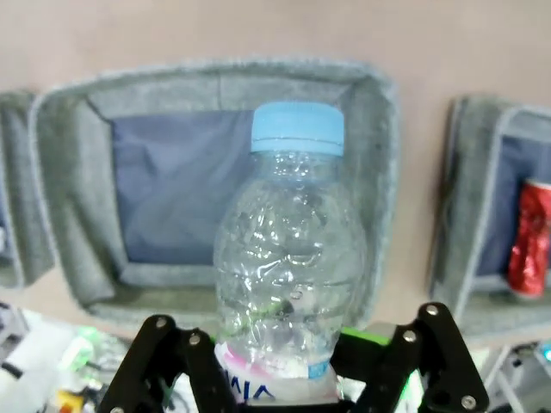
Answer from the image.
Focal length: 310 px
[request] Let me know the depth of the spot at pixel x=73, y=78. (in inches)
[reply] 10.5 inches
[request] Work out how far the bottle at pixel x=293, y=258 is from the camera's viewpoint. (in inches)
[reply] 3.5 inches
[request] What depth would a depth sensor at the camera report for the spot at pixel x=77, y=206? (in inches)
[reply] 10.7 inches
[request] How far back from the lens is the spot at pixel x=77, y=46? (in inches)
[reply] 10.1 inches
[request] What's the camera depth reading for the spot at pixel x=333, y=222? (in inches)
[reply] 3.6 inches
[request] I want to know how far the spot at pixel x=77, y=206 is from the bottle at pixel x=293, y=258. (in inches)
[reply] 10.7 inches
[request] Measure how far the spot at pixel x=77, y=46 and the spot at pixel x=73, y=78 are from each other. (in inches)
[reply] 1.4 inches
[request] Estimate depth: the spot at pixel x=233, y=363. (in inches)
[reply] 3.5 inches
